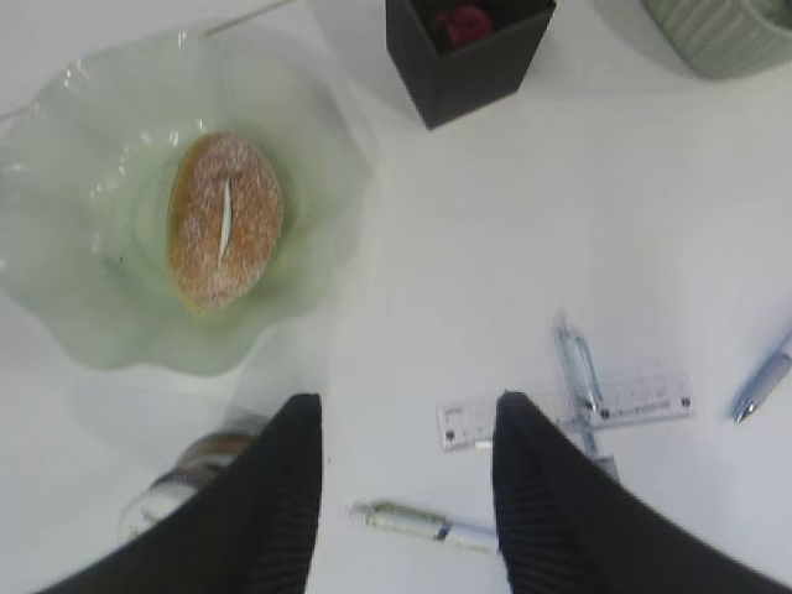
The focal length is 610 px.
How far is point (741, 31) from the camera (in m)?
0.362
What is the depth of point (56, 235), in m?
0.388
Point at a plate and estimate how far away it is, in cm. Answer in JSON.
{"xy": [92, 154], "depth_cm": 40.2}
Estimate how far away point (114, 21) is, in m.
0.443
